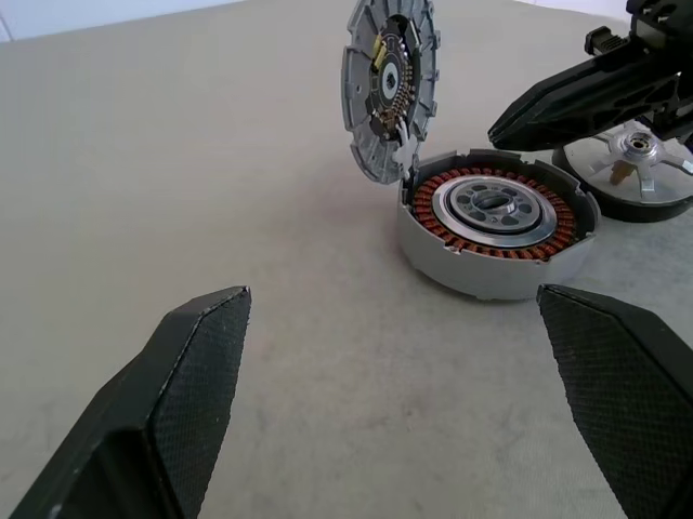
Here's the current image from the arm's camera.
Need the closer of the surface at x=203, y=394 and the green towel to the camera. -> no green towel in view
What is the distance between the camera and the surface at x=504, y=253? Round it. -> 19cm
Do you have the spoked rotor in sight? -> yes
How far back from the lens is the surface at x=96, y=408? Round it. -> 6cm
